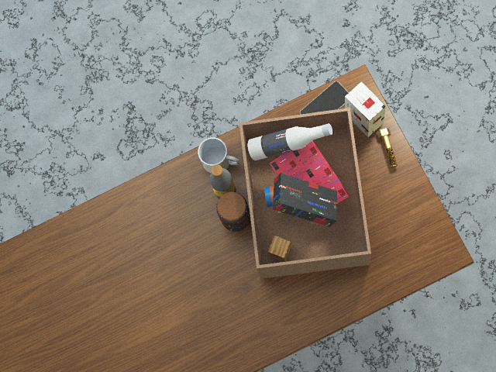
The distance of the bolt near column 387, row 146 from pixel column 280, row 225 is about 1.2 feet.
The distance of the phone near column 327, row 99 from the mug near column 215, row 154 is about 1.2 feet.
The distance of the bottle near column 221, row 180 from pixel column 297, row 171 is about 0.7 feet.
